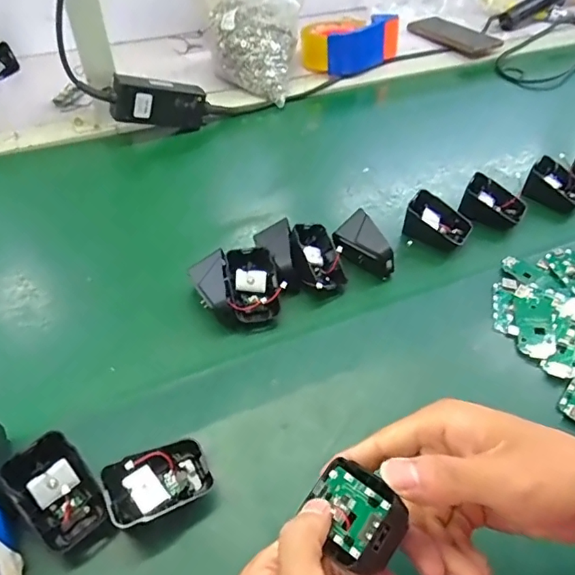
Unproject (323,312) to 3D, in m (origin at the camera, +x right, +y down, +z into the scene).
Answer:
(0.035, 0.024, 0.485)

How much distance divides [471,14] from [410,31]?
198mm

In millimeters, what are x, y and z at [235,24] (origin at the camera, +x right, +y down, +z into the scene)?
(-71, -364, 687)

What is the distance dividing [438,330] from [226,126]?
418mm

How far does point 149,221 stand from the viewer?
69.7 centimetres

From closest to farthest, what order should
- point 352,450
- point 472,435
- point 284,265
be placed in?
point 472,435, point 352,450, point 284,265

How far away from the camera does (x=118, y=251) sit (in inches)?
27.50

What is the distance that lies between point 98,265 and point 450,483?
593 mm

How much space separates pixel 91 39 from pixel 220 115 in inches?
7.31

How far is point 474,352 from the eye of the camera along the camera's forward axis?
0.459m

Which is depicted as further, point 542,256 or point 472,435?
point 542,256

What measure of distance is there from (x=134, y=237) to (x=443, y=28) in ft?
2.261

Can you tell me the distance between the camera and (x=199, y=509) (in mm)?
346

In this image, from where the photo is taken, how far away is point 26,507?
324 millimetres

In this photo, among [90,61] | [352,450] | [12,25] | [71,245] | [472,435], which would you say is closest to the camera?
[472,435]

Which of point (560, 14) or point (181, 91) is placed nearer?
point (181, 91)

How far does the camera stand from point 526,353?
0.442m

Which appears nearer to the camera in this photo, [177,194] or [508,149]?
[177,194]

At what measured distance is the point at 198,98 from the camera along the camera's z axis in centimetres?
65.2

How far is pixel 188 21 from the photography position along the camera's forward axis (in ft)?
3.002

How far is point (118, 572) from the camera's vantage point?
319 millimetres

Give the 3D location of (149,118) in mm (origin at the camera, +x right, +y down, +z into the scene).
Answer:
(-176, -216, 635)

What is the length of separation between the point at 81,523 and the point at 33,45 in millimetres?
763
